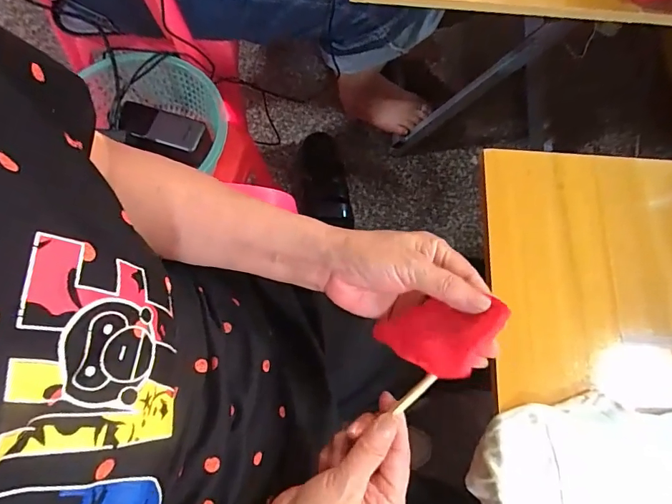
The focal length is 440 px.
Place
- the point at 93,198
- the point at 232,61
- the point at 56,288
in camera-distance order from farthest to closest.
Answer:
1. the point at 232,61
2. the point at 93,198
3. the point at 56,288

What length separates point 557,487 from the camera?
34.2cm

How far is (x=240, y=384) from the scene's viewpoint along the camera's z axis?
0.34 meters

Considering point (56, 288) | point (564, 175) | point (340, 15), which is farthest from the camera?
point (340, 15)

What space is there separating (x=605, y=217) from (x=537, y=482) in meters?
0.26

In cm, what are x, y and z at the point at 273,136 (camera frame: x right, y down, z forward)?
(-14.6, -26.8, 101.6)

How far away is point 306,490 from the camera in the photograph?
0.29 meters

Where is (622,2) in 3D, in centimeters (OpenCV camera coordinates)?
(29.2, -25.3, 44.5)

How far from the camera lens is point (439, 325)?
309 millimetres

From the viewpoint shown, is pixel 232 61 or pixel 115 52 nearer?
pixel 115 52

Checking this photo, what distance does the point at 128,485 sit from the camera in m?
0.22

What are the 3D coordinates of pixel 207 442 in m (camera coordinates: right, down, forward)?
(-0.087, 0.129, 0.297)

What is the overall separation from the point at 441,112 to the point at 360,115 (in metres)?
0.20

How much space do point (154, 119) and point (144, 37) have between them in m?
0.12

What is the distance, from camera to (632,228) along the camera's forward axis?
443 mm

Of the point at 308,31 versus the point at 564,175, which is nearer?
the point at 564,175

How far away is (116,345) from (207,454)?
0.401ft

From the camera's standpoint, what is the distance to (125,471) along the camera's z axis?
21.6 centimetres

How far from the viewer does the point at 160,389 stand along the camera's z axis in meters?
0.24

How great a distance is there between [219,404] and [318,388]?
0.402ft

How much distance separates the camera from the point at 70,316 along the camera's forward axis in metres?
0.19

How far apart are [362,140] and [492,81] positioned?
1.023 ft

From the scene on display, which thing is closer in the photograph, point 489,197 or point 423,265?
point 423,265
